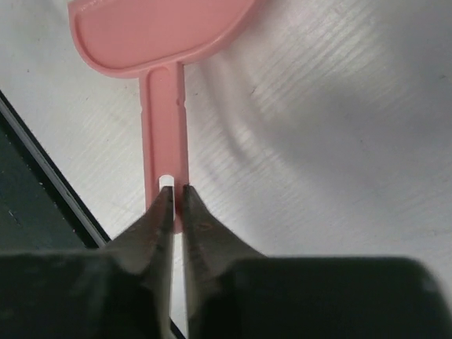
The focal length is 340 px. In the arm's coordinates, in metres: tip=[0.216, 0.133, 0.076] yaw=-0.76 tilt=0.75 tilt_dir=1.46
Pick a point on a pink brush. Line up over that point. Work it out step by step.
Pink brush: at (158, 12)
Spot straight below the gripper: (230, 156)
Gap right in the image ≈ -0.024 m
Gap up in the image ≈ 0.077 m
Image right, in the arm's axes = (cos(yaw), sin(yaw)) = (cos(-0.76), sin(-0.76)) = (0.725, -0.689)
Image up, in the arm's axes = (-sin(yaw), cos(yaw)) = (0.689, 0.725)
Move = gap right · image right + gap up · image up = -0.024 · (0.725, -0.689) + 0.077 · (0.689, 0.725) = (0.036, 0.072) m
Target = tip + move = (0.216, 0.133) + (0.036, 0.072) = (0.252, 0.205) m
Distance to move = √(0.036² + 0.072²) = 0.080 m
Lined up to begin with (within 0.02 m)? 0.080 ≥ 0.02, so no
